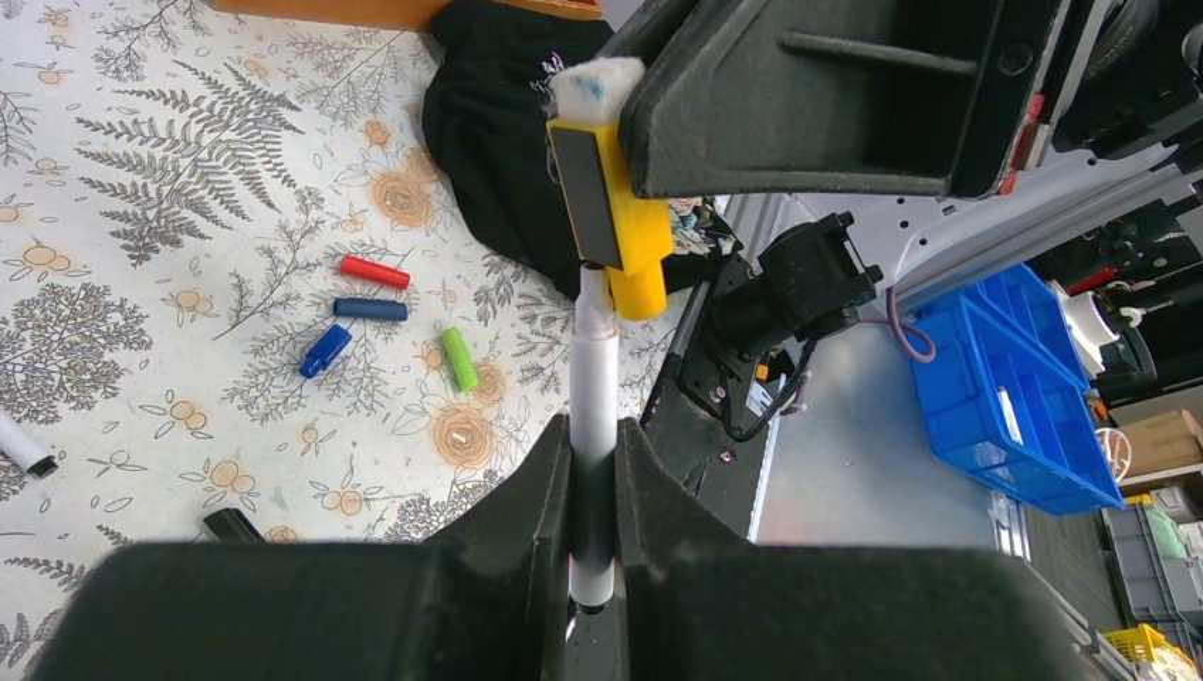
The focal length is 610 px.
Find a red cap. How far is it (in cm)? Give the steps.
Position in the image: (361, 268)
Opposite edges: (342, 262), (408, 283)
Apparent size = √((408 − 342)² + (283 − 262)²) = 69 px
Real size ≈ 4.0 cm
Distance from the camera = focal length × real size / apparent size = 610 × 4.0 / 69 = 35.4 cm
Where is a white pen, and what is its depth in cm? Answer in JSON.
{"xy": [23, 450], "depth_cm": 24.6}
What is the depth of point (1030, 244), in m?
0.69
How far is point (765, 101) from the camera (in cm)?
9.9
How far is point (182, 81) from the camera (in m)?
0.36
